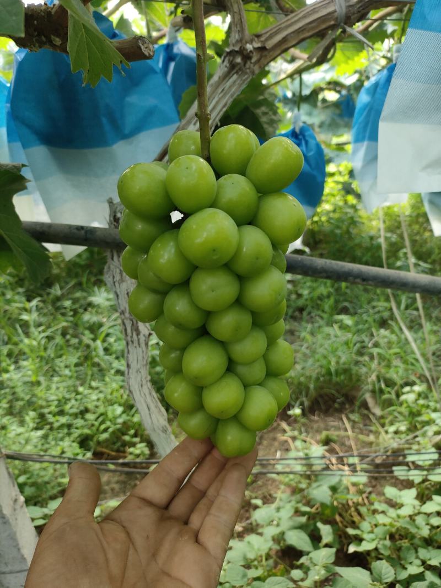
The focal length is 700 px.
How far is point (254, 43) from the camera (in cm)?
54.8
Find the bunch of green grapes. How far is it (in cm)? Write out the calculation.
Location: (217, 278)
Edge pixels: (212, 136), (226, 456)
Size in pixels = √((226 − 212)² + (456 − 136)²) = 320 px
Actual size ≈ 18.4 cm
Distance from the camera = focal length × actual size ÷ size in pixels = 700 × 18.4 ÷ 320 = 40.2 cm
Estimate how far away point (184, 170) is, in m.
0.378
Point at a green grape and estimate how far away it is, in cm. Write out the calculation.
Location: (209, 238)
Edge pixels: (184, 255), (234, 220)
Size in pixels = √((234 − 184)² + (255 − 220)²) = 61 px
Actual size ≈ 3.2 cm
Distance from the camera = focal length × actual size ÷ size in pixels = 700 × 3.2 ÷ 61 = 36.7 cm
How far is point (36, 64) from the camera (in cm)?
62.9
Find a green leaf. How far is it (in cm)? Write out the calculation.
Location: (91, 53)
Edge pixels: (69, 15), (111, 80)
Size in pixels = √((111 − 69)² + (80 − 15)²) = 77 px
Actual size ≈ 4.6 cm
Distance from the camera = focal length × actual size ÷ size in pixels = 700 × 4.6 ÷ 77 = 41.8 cm
